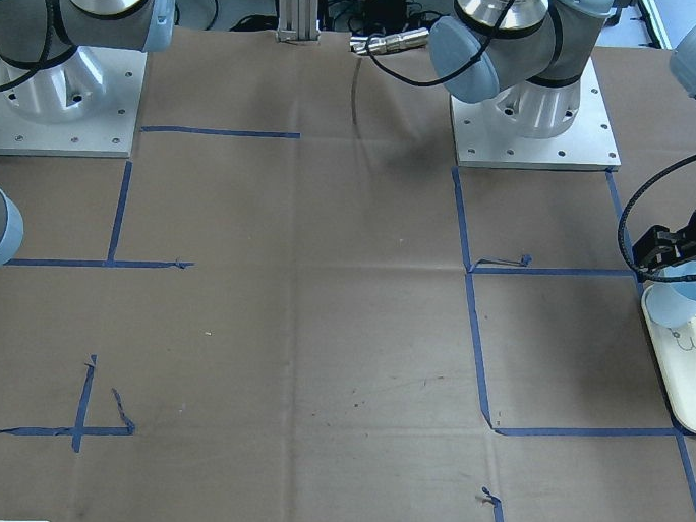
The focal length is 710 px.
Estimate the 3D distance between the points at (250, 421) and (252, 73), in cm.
60.9
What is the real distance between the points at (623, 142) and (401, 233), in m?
0.410
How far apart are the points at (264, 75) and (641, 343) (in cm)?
71.3
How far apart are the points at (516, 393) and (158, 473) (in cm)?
44.7
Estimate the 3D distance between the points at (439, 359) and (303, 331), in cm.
17.8
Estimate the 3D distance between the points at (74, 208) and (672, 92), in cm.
96.9
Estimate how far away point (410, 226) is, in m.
1.019
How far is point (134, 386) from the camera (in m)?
0.872
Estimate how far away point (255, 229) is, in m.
0.998
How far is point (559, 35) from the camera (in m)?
0.928
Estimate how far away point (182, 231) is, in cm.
99.4
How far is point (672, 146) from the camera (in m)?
1.120
